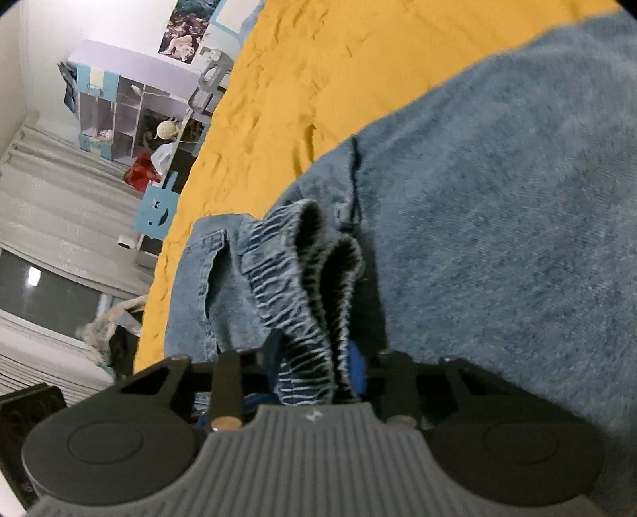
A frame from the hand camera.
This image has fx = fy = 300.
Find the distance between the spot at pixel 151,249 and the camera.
I'd say 2.483 m.
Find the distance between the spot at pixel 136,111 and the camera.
I'd say 2.123 m.
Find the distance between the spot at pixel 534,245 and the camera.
I'd say 0.100 m.
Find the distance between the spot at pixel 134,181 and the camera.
I'd say 2.772 m.
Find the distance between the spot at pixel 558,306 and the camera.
I'd say 0.084 m.
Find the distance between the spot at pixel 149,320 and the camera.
I'd say 0.819 m.
